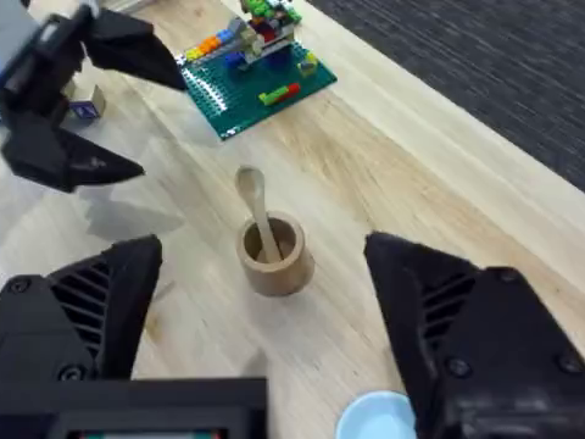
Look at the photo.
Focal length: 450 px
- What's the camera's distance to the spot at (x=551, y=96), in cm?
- 162.4 centimeters
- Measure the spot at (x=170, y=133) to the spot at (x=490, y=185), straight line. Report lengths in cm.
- 35.2 centimeters
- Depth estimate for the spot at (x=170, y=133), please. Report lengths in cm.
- 51.8 centimeters
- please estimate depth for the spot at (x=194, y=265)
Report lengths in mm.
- 431 millimeters
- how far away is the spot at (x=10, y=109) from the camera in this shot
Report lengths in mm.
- 344 millimeters
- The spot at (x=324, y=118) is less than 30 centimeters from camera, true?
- No
